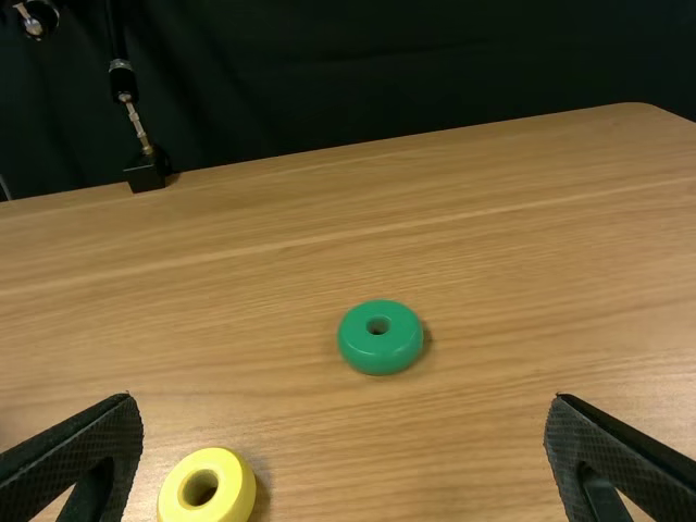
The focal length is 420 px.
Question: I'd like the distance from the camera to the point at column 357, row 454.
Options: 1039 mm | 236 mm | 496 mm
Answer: 236 mm

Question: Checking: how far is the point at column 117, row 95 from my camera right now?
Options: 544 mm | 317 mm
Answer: 544 mm

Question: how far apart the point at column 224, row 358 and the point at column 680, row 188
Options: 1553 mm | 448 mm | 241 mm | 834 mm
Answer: 448 mm

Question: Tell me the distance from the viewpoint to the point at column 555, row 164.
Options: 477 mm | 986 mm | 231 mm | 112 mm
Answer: 477 mm

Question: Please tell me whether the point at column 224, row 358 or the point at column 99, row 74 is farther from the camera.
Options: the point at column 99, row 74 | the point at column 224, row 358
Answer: the point at column 99, row 74

